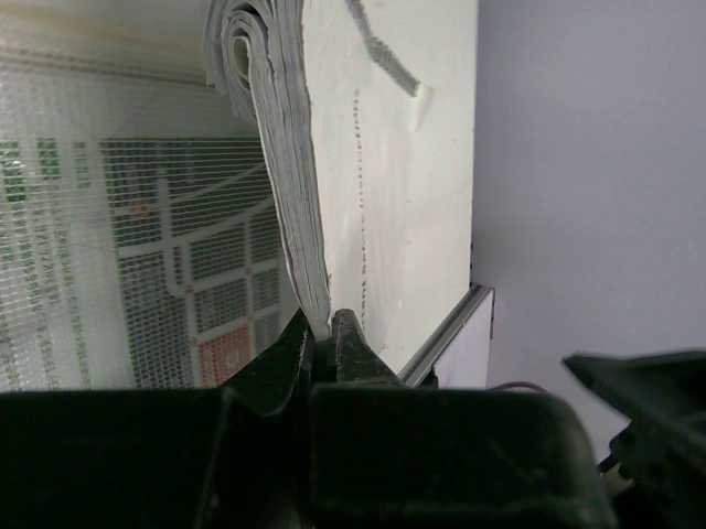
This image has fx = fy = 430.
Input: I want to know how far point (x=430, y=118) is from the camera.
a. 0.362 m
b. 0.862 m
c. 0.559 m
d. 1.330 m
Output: a
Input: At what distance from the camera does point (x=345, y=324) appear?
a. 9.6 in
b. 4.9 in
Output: b
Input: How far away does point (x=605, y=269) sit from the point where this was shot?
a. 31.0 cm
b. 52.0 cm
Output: b
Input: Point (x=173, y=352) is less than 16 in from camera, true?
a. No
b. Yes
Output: b
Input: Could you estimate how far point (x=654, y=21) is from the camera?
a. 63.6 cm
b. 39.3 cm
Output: b
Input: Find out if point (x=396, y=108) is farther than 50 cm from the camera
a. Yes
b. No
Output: b
